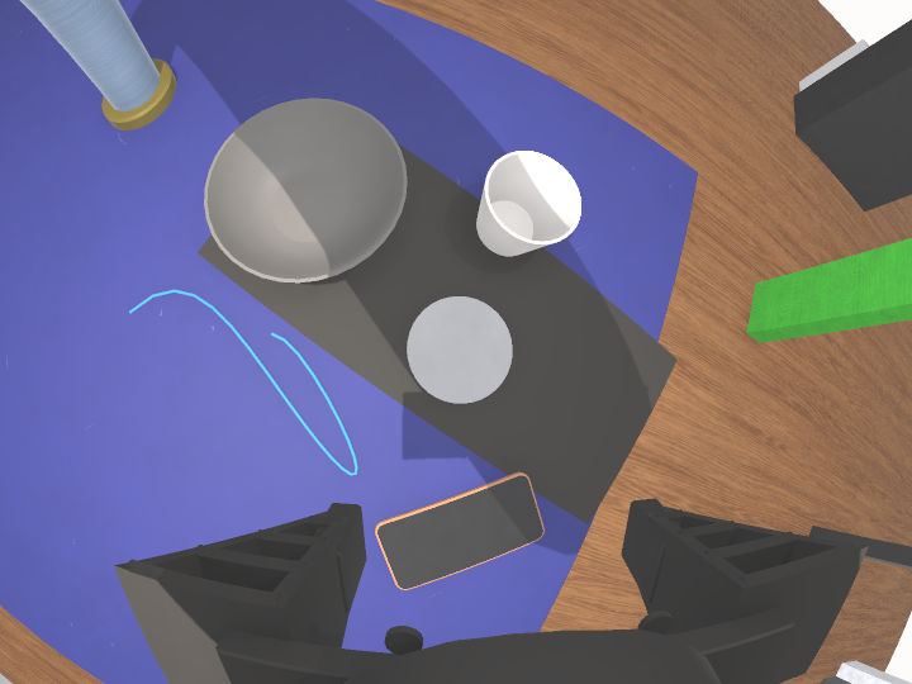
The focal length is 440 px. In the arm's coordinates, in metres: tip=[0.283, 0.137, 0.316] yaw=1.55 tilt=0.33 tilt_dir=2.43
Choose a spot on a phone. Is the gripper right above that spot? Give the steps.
Phone: at (460, 531)
Going straight down, the gripper lands at: (402, 431)
Error right in the picture ≈ 0.050 m
Error up in the picture ≈ -0.091 m
Picture right, in the arm's axes = (cos(yaw), sin(yaw)) = (cos(1.55), sin(1.55)) = (0.021, 1.000)
Picture up, in the arm's axes = (-sin(yaw), cos(yaw)) = (-1.000, 0.021)
Move = error right * picture right + error up * picture up = 0.050 * (0.021, 1.000) + (-0.091) * (-1.000, 0.021) = (0.092, 0.048) m
New position = tip + move = (0.283, 0.137) + (0.092, 0.048) = (0.375, 0.185) m
Length of the move = sqrt(0.092^2 + 0.048^2) = 0.104 m
Lined up (within 0.02 m)? 0.104 >= 0.02, so no
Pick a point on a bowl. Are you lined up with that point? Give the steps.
Bowl: at (305, 190)
Going straight down, the gripper lands at: (402, 431)
Error right in the picture ≈ -0.097 m
Error up in the picture ≈ 0.219 m
Picture right, in the arm's axes = (cos(yaw), sin(yaw)) = (cos(1.55), sin(1.55)) = (0.021, 1.000)
Picture up, in the arm's axes = (-sin(yaw), cos(yaw)) = (-1.000, 0.021)
Move = error right * picture right + error up * picture up = -0.097 * (0.021, 1.000) + 0.219 * (-1.000, 0.021) = (-0.221, -0.092) m
New position = tip + move = (0.283, 0.137) + (-0.221, -0.092) = (0.062, 0.045) m
Length of the move = sqrt((-0.221)^2 + (-0.092)^2) = 0.239 m
Lined up (within 0.02 m)? 0.239 >= 0.02, so no
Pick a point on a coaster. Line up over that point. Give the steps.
Coaster: at (459, 350)
Going straight down, the gripper lands at: (402, 431)
Error right in the picture ≈ 0.049 m
Error up in the picture ≈ 0.073 m
Picture right, in the arm's axes = (cos(yaw), sin(yaw)) = (cos(1.55), sin(1.55)) = (0.021, 1.000)
Picture up, in the arm's axes = (-sin(yaw), cos(yaw)) = (-1.000, 0.021)
Move = error right * picture right + error up * picture up = 0.049 * (0.021, 1.000) + 0.073 * (-1.000, 0.021) = (-0.072, 0.051) m
New position = tip + move = (0.283, 0.137) + (-0.072, 0.051) = (0.211, 0.188) m
Length of the move = sqrt((-0.072)^2 + 0.051^2) = 0.088 m
Already lined up (within 0.02 m)? 0.088 >= 0.02, so no
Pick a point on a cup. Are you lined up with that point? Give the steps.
Cup: at (527, 204)
Going straight down, the gripper lands at: (402, 431)
Error right in the picture ≈ 0.116 m
Error up in the picture ≈ 0.216 m
Picture right, in the arm's axes = (cos(yaw), sin(yaw)) = (cos(1.55), sin(1.55)) = (0.021, 1.000)
Picture up, in the arm's axes = (-sin(yaw), cos(yaw)) = (-1.000, 0.021)
Move = error right * picture right + error up * picture up = 0.116 * (0.021, 1.000) + 0.216 * (-1.000, 0.021) = (-0.214, 0.121) m
New position = tip + move = (0.283, 0.137) + (-0.214, 0.121) = (0.069, 0.258) m
Length of the move = sqrt((-0.214)^2 + 0.121^2) = 0.246 m
Lined up (within 0.02 m)? 0.246 >= 0.02, so no
